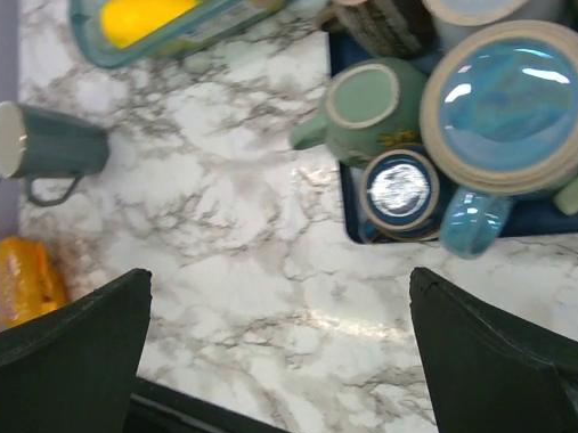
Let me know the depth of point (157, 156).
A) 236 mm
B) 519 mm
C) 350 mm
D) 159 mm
B)
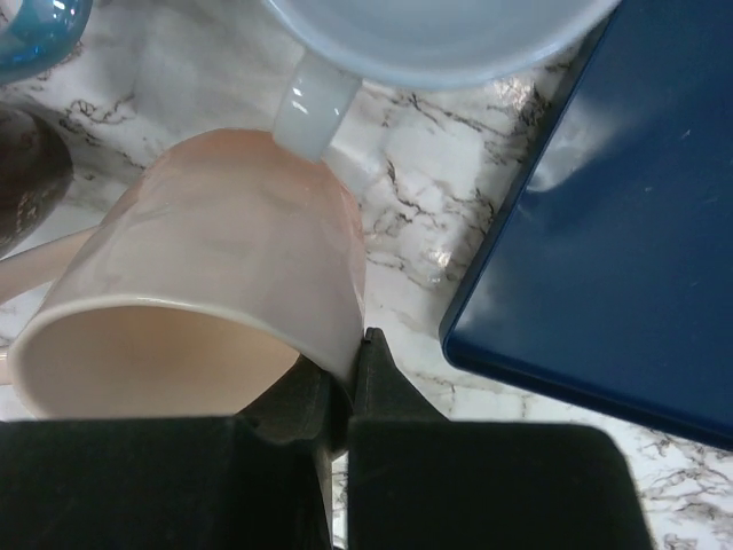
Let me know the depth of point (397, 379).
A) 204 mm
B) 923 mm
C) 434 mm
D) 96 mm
D)
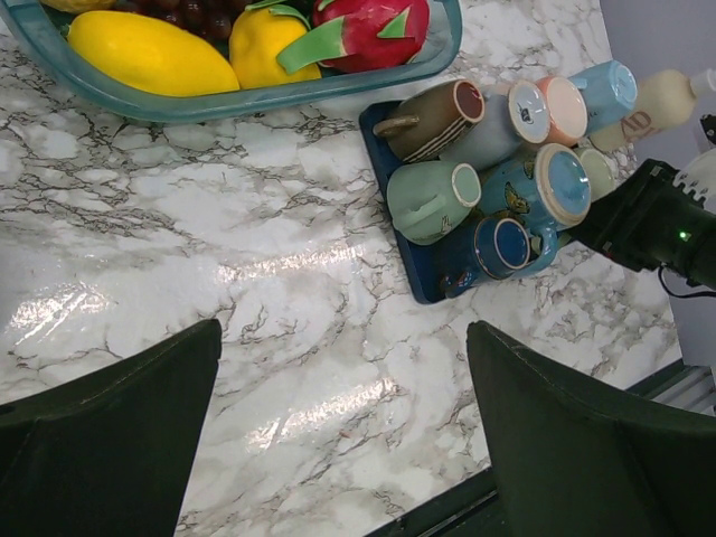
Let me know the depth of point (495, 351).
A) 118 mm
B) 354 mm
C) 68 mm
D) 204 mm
A)
